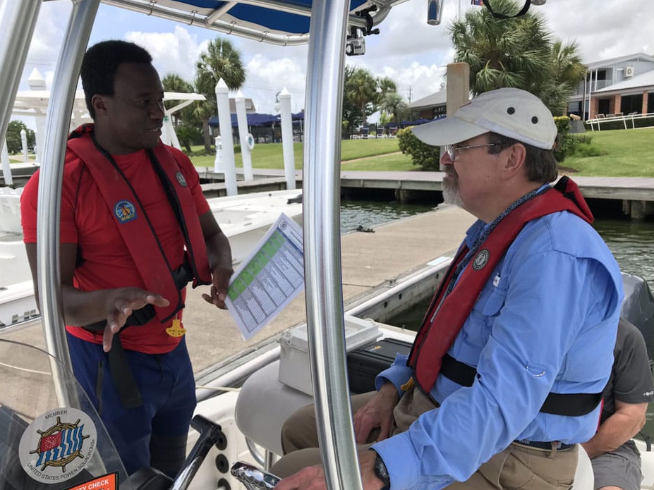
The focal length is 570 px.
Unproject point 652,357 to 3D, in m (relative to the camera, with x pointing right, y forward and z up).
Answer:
(1.76, 3.07, -0.61)

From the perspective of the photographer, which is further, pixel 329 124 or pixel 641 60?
pixel 641 60

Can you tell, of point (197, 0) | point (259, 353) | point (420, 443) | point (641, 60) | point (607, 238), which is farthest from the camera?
point (641, 60)

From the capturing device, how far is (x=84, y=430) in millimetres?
950

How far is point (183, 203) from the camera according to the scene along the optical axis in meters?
1.98

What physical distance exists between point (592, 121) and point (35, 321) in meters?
34.4

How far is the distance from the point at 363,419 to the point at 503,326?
0.63 metres

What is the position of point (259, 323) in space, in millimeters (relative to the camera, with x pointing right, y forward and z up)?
(-184, 1544, -215)

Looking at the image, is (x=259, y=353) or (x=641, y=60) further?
(x=641, y=60)

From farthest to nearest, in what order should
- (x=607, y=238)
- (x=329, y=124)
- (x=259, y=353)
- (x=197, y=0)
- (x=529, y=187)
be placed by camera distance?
(x=607, y=238)
(x=259, y=353)
(x=197, y=0)
(x=529, y=187)
(x=329, y=124)

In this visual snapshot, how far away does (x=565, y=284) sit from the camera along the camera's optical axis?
124cm

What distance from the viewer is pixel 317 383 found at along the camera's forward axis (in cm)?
85

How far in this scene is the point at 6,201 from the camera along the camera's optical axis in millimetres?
8774

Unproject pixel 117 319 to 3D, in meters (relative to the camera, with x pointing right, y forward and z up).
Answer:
(-0.58, 1.56, -0.21)

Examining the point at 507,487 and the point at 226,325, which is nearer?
the point at 507,487

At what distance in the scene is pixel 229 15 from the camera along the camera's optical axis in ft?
7.84

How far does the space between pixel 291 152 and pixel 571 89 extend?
16.3 m

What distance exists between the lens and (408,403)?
1.61 m

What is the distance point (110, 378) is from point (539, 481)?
1324 millimetres

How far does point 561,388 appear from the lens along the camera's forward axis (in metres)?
1.32

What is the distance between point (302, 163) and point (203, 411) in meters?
2.12

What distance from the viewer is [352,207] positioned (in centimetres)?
2000

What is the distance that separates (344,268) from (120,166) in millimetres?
6090
